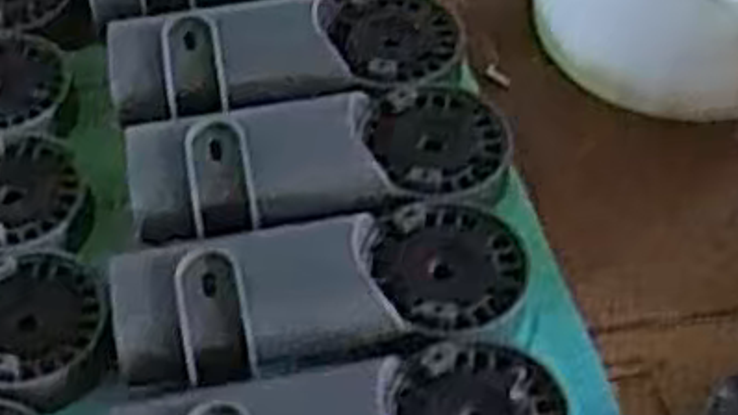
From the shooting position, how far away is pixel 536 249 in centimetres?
52.7

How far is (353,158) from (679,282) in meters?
0.144

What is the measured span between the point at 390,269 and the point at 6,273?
158 millimetres

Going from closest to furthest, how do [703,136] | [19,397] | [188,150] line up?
[19,397] < [188,150] < [703,136]

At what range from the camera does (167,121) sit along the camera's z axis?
0.544 m

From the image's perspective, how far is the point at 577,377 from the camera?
0.492m

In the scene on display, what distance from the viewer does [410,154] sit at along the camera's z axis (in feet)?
1.786

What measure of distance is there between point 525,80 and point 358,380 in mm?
216

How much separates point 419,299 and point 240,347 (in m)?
0.072

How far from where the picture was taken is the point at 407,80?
1.879ft

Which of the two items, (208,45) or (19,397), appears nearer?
(19,397)

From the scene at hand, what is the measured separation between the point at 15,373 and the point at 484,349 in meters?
0.180

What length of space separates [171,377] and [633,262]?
0.203 m

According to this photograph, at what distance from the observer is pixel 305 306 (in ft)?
1.601

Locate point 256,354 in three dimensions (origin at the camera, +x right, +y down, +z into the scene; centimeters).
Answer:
(-4.3, 5.6, 47.6)

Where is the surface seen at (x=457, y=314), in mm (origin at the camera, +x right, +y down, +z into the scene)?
(33, 41, 491)

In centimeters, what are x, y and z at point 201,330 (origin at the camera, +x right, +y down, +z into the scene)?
(-6.4, 4.7, 47.5)

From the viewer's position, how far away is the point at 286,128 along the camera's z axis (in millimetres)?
539

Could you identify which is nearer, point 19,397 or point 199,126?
point 19,397

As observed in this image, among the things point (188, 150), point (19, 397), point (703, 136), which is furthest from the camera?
point (703, 136)

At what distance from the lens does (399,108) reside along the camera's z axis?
0.565m

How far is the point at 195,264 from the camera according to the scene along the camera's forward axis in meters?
0.488
